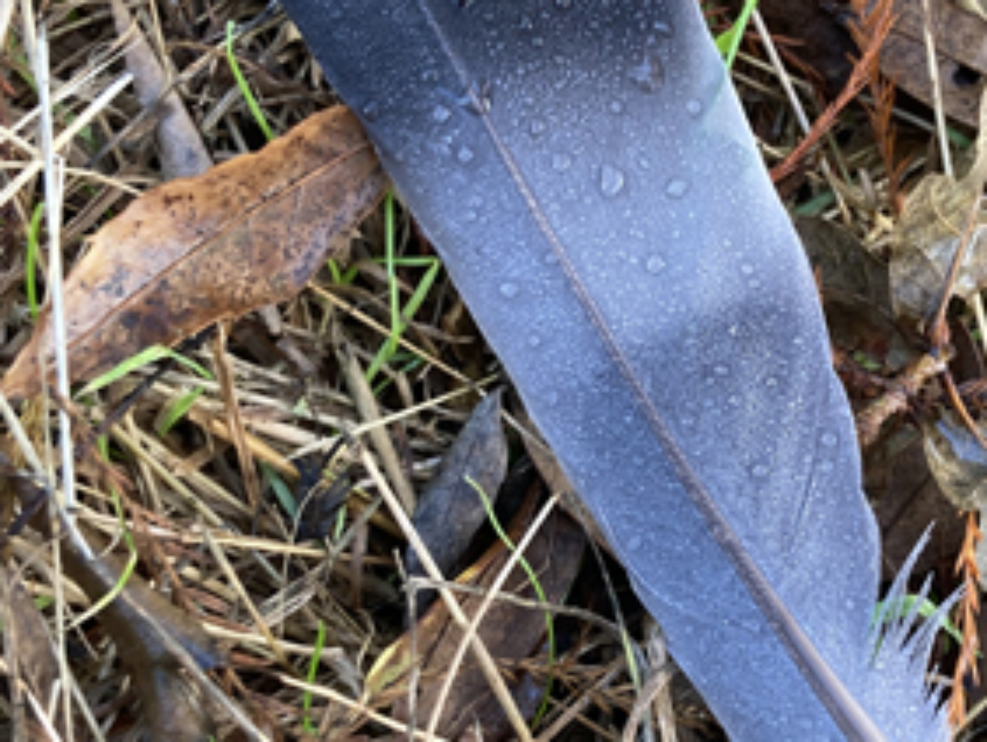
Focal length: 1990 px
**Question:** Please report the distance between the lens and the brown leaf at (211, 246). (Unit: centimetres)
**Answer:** The camera is 19 cm from the brown leaf at (211, 246).

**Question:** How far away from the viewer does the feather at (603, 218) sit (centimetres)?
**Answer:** It's roughly 19 cm from the lens.

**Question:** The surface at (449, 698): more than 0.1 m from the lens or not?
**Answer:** Yes.

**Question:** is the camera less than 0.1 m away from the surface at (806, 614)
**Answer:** No.

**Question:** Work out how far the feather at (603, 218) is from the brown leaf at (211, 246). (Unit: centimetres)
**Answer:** They're about 4 cm apart.

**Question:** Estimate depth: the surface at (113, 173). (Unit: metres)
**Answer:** Close to 0.20 m.

